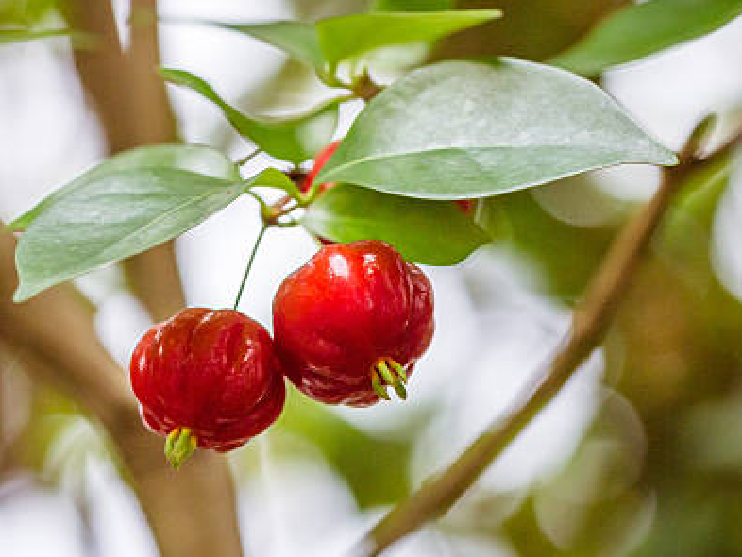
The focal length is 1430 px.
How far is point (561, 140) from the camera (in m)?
0.181
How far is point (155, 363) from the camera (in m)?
0.214
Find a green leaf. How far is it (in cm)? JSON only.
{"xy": [488, 131], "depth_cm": 18.7}
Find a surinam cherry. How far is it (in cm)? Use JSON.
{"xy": [354, 323], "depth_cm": 20.1}
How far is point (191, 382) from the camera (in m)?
0.210
